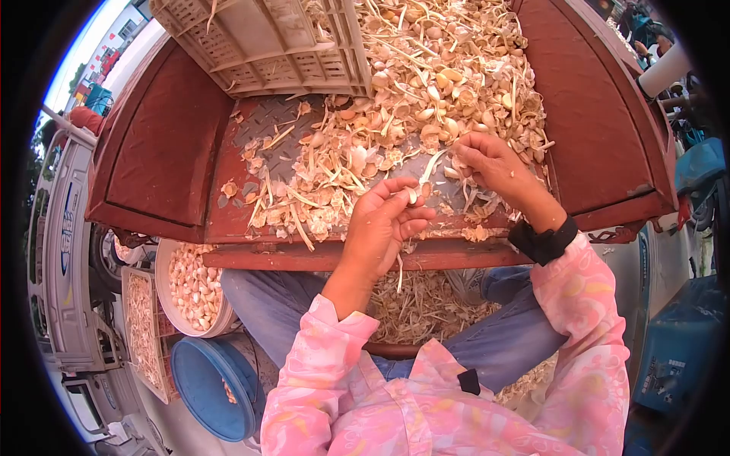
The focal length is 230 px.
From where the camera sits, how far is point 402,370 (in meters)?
0.344

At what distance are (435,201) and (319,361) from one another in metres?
0.258

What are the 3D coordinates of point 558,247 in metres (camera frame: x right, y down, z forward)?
(0.202, 0.015, 0.199)

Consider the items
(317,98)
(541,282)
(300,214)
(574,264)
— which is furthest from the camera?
(317,98)

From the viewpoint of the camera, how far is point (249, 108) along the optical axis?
37.2 cm

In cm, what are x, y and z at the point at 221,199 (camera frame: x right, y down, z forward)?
(-26.7, -6.0, 33.8)

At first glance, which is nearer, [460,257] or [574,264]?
[574,264]

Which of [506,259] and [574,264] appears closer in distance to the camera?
[574,264]

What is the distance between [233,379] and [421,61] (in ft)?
2.305

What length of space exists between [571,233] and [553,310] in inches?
4.12

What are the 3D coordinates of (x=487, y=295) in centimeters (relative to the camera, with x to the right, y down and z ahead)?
(29.1, 16.1, 54.7)

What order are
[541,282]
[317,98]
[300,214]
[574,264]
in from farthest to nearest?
[317,98], [300,214], [541,282], [574,264]

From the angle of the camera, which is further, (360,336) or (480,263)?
(480,263)

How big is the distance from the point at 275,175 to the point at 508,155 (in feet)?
1.098

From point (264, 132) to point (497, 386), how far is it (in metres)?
0.600

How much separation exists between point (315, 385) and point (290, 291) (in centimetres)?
21.8

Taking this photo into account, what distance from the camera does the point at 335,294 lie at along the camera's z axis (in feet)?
0.765

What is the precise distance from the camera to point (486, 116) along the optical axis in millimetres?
293

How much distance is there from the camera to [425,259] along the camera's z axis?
326 mm

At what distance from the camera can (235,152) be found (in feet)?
1.172

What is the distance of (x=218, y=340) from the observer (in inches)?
17.11

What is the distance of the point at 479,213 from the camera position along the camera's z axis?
30.4 centimetres

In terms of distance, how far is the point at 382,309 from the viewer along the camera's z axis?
66.6 centimetres
